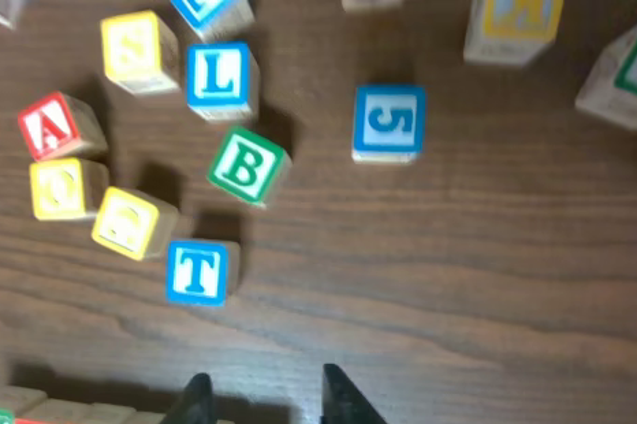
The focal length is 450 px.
To grasp the blue-bordered cube at (390, 104), what opening width is needed? Don't use digits. -> Three centimetres
